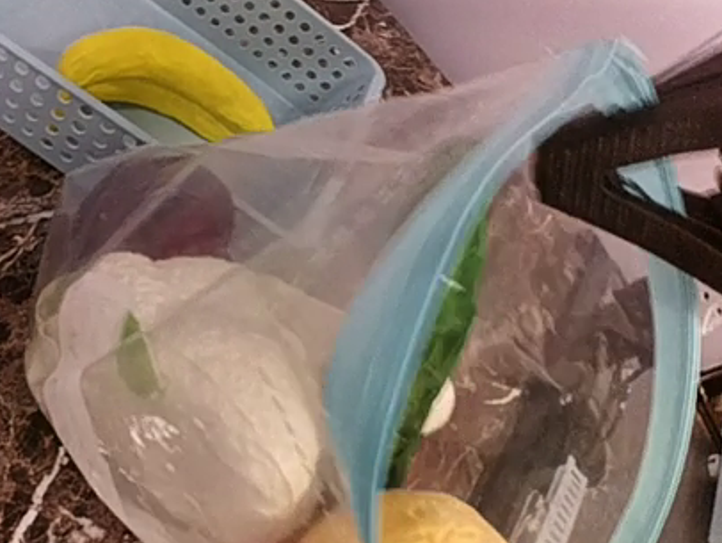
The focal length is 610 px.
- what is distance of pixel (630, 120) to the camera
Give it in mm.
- 120 mm.
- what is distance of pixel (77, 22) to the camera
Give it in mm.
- 394 mm.
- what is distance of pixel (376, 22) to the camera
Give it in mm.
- 669 mm.
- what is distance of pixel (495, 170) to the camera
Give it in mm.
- 106 mm.
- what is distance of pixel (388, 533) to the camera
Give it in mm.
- 156 mm.
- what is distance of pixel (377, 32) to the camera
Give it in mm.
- 658 mm.
